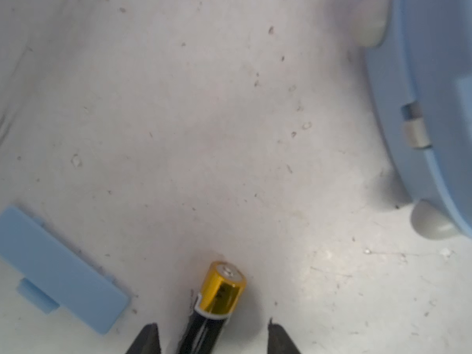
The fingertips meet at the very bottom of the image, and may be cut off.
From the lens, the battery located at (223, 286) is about 9.0 cm away.
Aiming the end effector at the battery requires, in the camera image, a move up.
